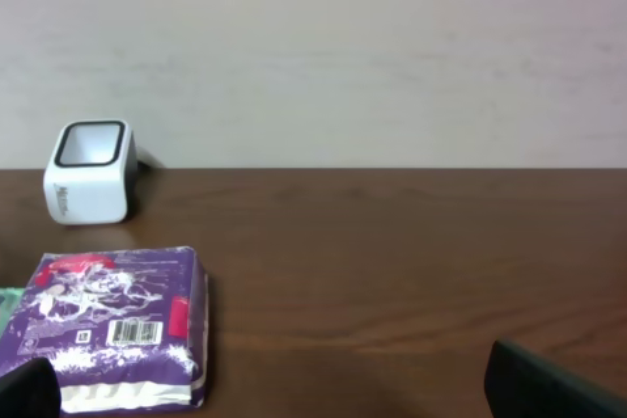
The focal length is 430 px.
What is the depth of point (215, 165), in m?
0.61
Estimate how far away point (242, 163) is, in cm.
61.0
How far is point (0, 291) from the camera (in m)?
0.32
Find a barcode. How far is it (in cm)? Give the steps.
Location: (139, 333)
Endpoints: (109, 332), (161, 332)
Span in pixels = 161 - 109 = 52 px
True span: about 3.1 cm
Depth = focal length * true span / span in pixels = 430 * 3.1 / 52 = 25.6 cm
